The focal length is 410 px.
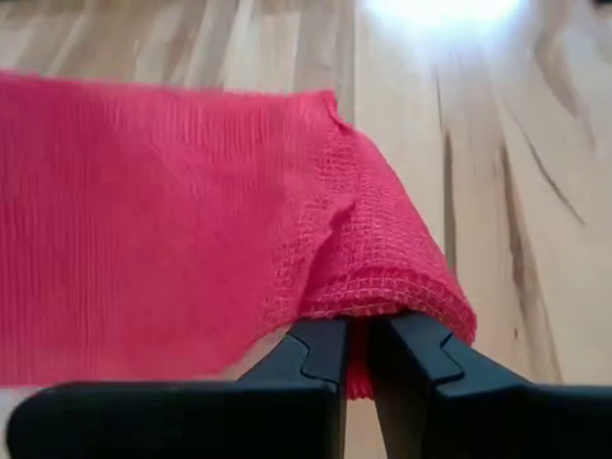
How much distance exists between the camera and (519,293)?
19.5 centimetres

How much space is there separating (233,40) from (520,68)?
217 millimetres

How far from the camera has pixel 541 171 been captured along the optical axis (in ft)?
0.749

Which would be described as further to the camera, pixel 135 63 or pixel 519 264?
pixel 135 63

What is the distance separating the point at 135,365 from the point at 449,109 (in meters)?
0.230

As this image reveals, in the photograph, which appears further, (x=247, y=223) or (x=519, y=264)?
(x=519, y=264)

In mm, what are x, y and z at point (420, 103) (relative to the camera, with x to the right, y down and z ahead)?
(75, -82, 269)

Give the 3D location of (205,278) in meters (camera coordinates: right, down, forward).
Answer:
(-0.032, 0.016, 0.132)

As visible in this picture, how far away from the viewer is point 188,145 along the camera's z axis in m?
0.136

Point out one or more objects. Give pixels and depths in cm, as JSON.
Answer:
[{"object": "cloth", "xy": [101, 217], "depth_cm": 13.4}]

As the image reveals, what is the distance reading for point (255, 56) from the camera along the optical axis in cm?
32.1

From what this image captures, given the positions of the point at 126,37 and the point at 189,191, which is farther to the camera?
the point at 126,37

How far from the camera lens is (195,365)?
133 mm

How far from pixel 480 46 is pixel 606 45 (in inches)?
3.10

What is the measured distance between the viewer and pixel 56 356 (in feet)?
0.442

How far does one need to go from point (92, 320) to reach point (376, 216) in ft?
0.323

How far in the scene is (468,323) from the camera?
9.3 cm

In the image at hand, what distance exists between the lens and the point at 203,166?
135 mm
